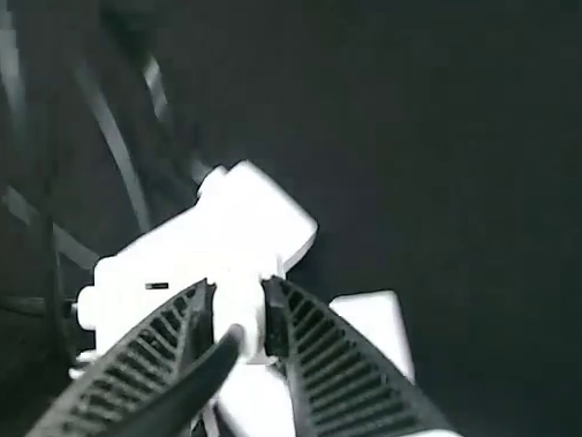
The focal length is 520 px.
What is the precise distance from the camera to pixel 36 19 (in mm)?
288

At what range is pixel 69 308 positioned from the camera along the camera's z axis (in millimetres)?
228

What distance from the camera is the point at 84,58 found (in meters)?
0.281

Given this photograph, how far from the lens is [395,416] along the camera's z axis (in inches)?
3.38

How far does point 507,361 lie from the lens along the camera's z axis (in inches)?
9.35

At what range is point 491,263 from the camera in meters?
0.256

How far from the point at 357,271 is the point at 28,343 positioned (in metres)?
0.149

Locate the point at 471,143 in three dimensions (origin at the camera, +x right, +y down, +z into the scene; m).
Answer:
(0.096, -0.040, 0.282)

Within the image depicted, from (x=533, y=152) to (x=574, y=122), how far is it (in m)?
0.034

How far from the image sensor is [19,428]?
0.680ft

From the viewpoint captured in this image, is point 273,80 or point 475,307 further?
point 273,80

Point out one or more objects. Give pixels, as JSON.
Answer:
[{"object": "white two-prong plug", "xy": [217, 242]}]

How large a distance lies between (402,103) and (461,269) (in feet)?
0.316

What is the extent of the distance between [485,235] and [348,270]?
7.2 cm

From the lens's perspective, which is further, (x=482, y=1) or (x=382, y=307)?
(x=482, y=1)

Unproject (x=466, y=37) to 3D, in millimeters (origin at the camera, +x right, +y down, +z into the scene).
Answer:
(102, -105, 311)

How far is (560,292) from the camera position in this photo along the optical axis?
0.253 m
